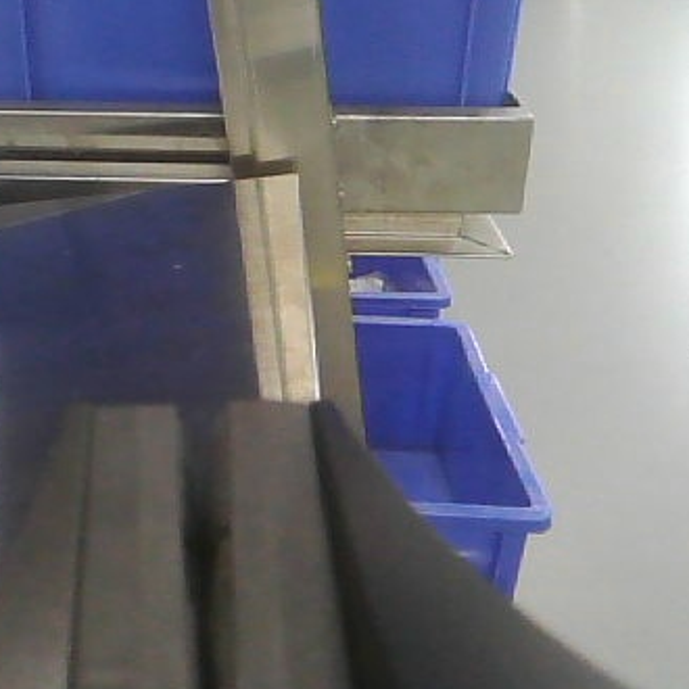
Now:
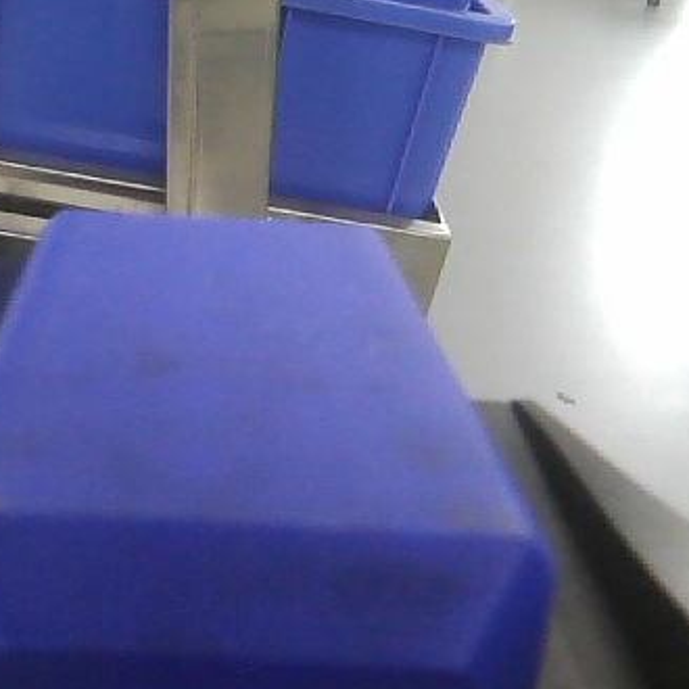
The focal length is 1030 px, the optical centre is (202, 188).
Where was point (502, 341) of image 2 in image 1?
[624, 303]
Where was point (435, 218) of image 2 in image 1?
[514, 103]
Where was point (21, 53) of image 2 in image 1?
out of view
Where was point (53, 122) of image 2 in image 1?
[102, 66]
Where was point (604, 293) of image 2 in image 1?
out of view
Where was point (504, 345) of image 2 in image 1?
[627, 307]
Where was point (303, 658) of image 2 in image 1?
out of view
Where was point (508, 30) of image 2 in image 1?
out of view
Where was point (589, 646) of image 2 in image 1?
on the gripper
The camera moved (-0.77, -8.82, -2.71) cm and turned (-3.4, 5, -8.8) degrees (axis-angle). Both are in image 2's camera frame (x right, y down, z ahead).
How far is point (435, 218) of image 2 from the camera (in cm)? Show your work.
Match in image 1: (514, 103)
Lens distortion: small
Corrected for the turn = (514, 103) rotated by (3.4, -5, 8.8) degrees = (434, 85)
Disparity in y = 85 - 218 = -133 px
Pixels from centre = 85 - 188 = -103 px
Depth = (focal length * move down - pixels from centre * move ahead) / disparity = (1030 * (-8.82) - (-103) * (-2.71)) / (-133) = (-9084.6 - 279.13) / (-133) = -9363.73 / (-133) = 70.4 cm
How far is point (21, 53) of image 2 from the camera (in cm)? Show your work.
Match in image 1: out of view, so can't triangulate
Depth ≈ 67.1 cm
